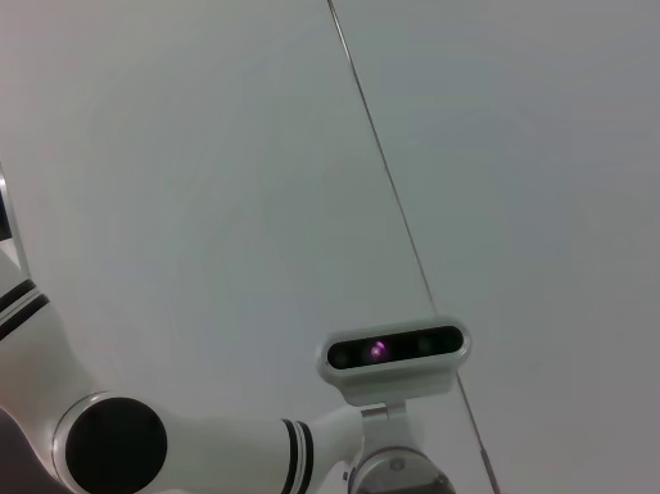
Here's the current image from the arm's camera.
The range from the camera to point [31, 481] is 3093 mm.
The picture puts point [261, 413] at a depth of 721 mm.
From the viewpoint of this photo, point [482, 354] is 726 mm away.
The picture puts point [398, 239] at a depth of 738 mm.
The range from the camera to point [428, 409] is 729 mm.
